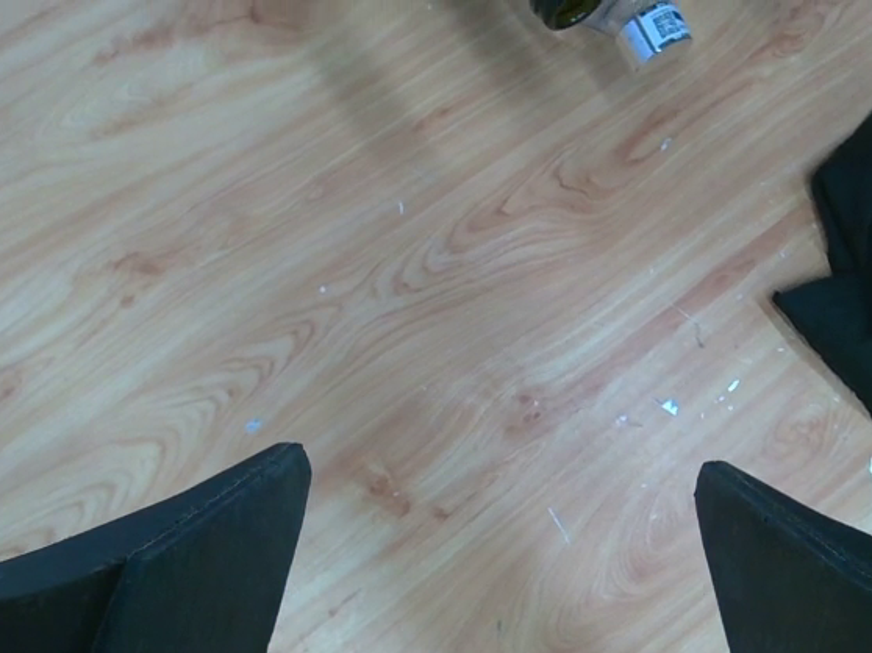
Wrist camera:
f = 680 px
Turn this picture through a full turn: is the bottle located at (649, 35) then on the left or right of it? Right
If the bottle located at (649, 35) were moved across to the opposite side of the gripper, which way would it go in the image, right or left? Left
